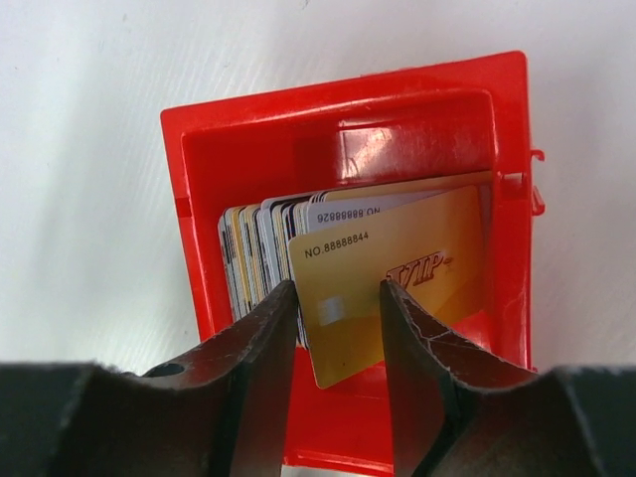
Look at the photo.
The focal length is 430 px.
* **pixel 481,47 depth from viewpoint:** 0.175m
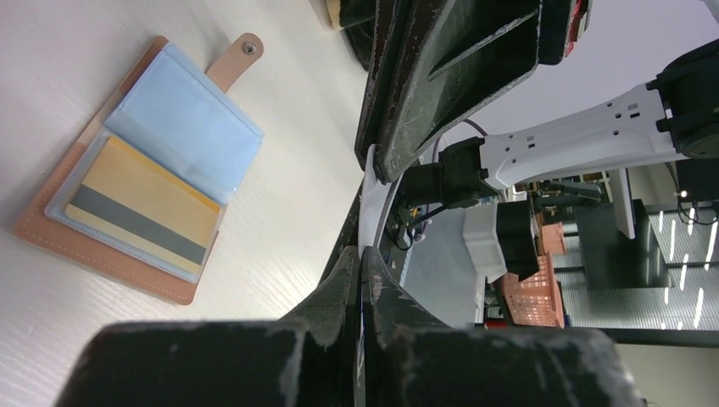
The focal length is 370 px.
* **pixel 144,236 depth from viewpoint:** 0.221m
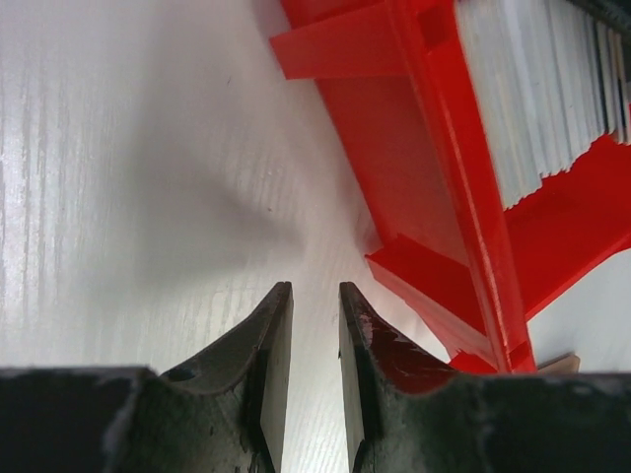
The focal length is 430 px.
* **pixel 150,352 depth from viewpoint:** 0.156m
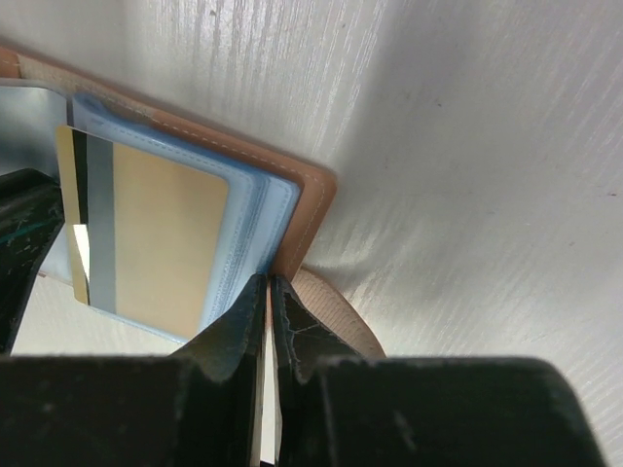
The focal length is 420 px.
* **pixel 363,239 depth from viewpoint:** 0.140m
